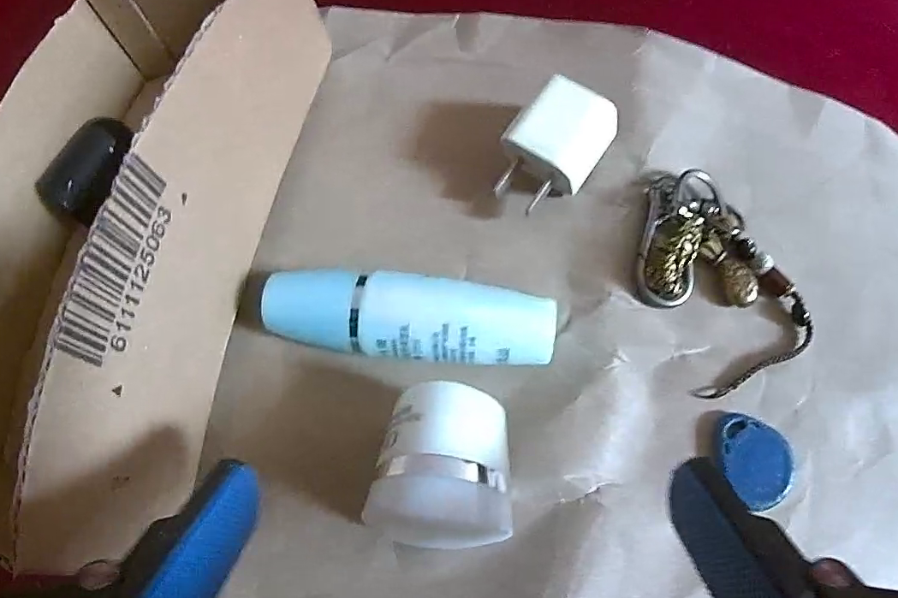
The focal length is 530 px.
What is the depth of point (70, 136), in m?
0.176
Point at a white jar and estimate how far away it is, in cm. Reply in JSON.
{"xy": [443, 464], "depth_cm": 11.9}
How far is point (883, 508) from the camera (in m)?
0.128
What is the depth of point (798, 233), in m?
0.161
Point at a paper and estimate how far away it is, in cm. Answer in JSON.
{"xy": [648, 576], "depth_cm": 13.0}
